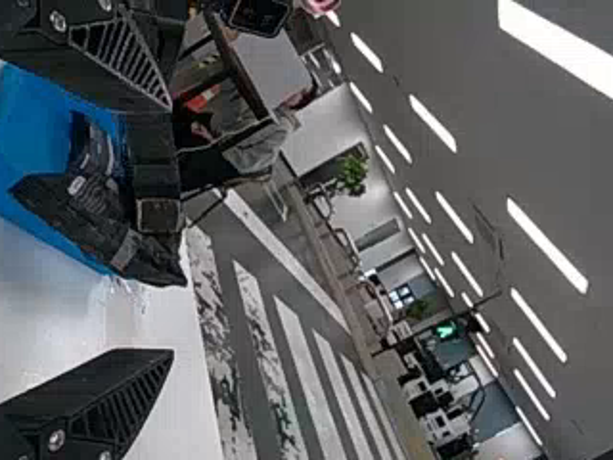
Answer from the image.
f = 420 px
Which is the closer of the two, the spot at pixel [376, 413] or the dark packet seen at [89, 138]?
The dark packet seen at [89, 138]
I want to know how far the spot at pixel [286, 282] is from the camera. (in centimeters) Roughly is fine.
Approx. 478 centimeters
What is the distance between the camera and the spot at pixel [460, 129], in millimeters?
Approx. 4832 millimeters
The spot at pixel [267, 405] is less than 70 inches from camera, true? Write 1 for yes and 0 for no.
0
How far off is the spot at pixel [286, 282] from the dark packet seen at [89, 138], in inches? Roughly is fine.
Approx. 167 inches
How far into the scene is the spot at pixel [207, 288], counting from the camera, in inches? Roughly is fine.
Approx. 108 inches
